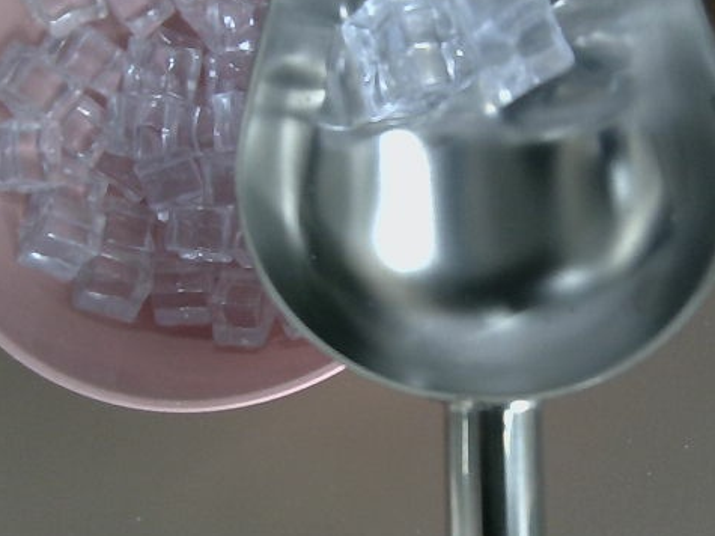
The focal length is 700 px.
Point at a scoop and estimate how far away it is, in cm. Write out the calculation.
Pixel: (486, 258)
Edges: (271, 292), (705, 292)
Size in pixels = 705 - 271 = 434 px
Real size ~ 8.5 cm
Depth = focal length * real size / size in pixels = 700 * 8.5 / 434 = 13.7 cm
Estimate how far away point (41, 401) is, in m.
0.31
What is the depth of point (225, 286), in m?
0.27
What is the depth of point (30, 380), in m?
0.31
